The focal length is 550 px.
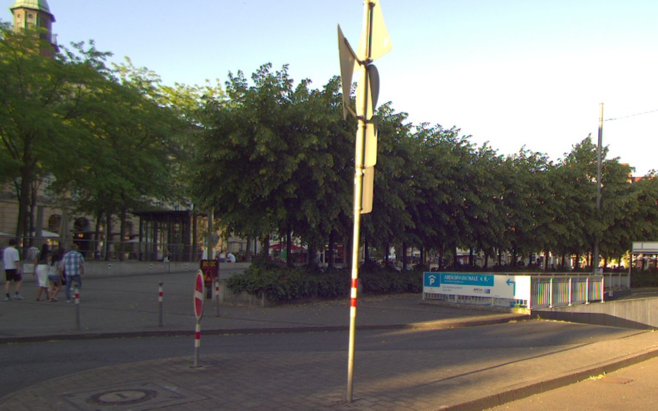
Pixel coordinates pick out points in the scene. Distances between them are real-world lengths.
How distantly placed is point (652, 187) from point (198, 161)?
29293 millimetres

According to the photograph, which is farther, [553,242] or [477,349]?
[553,242]

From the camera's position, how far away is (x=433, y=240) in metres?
28.5

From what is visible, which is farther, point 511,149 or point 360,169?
point 511,149

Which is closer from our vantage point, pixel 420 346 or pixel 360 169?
pixel 360 169

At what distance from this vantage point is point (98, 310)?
574 inches

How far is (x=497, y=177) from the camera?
87.7ft

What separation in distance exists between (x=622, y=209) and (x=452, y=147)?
40.8ft

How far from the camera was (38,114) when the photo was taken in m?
26.6

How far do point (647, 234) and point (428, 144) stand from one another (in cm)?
1824

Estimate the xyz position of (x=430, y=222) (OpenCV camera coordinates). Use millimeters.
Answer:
(4723, 735, 25197)

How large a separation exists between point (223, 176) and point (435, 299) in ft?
25.4

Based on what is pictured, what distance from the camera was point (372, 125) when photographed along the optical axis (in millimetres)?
5676

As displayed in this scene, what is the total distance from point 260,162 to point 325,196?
2.34m

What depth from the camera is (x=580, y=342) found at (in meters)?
9.84

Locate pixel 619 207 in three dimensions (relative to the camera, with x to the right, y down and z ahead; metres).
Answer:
(17.23, 0.06, 31.22)

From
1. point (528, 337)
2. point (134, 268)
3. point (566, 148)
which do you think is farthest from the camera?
point (566, 148)

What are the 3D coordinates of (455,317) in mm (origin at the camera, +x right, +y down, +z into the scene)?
(3233, 2729, 13542)

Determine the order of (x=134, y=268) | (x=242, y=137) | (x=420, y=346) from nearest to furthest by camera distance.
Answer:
(x=420, y=346) → (x=242, y=137) → (x=134, y=268)

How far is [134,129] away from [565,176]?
2766 centimetres

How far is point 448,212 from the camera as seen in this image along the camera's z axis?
83.5 ft

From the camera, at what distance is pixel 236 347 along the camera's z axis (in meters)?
9.24

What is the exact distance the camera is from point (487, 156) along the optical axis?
2835cm
